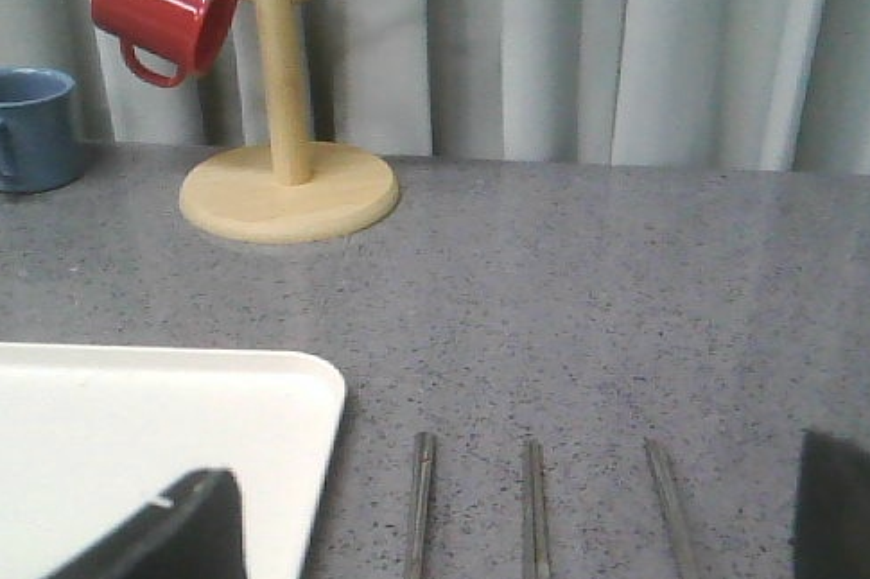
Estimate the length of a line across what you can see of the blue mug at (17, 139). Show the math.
Real size ≈ 9.0 cm
Edges: (10, 67), (22, 192)
Apparent size = √((22 - 10)² + (192 - 67)²) = 126 px
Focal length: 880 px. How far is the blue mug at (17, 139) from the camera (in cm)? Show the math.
Distance = focal length · real size / apparent size = 880 · 9.0 / 126 = 62.9 cm
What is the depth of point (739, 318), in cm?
51.4
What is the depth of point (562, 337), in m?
0.488
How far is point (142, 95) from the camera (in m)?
0.675
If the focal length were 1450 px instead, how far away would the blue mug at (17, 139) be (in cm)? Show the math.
Distance = focal length · real size / apparent size = 1450 · 9.0 / 126 = 103.6 cm
